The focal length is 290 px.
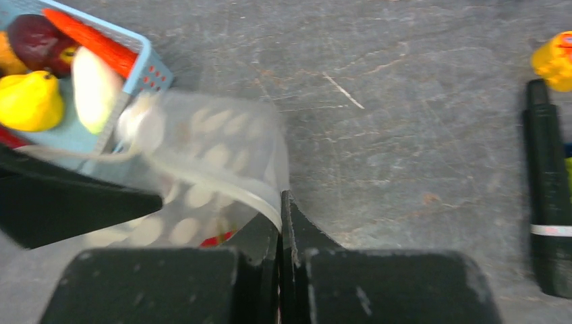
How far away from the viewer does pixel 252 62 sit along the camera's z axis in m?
0.389

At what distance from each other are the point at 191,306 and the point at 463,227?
1.241 feet

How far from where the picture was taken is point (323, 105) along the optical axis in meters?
0.371

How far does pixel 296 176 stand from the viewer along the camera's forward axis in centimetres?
36.3

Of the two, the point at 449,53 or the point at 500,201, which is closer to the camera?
the point at 500,201

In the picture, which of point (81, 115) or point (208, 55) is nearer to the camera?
point (81, 115)

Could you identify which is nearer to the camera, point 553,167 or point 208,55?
point 553,167

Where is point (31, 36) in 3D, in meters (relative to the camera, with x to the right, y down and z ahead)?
(-0.306, -0.153, 0.350)

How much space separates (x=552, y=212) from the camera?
0.978ft

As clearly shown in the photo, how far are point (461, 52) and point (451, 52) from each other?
0.040 ft

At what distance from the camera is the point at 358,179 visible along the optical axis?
0.354m

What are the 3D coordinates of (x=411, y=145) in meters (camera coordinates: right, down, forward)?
(0.154, -0.021, 0.354)

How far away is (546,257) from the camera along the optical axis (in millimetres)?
299

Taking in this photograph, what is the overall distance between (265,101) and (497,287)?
347 mm

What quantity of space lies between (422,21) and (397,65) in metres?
0.068

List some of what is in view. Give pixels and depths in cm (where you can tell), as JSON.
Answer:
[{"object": "white radish", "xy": [94, 88], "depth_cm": 34.7}, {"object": "orange carrot", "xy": [94, 40], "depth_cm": 34.4}, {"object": "pale zipper strip", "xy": [222, 186]}, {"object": "yellow pepper", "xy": [30, 101], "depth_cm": 34.3}]

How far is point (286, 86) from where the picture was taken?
0.380 metres

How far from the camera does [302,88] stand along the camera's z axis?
1.238ft
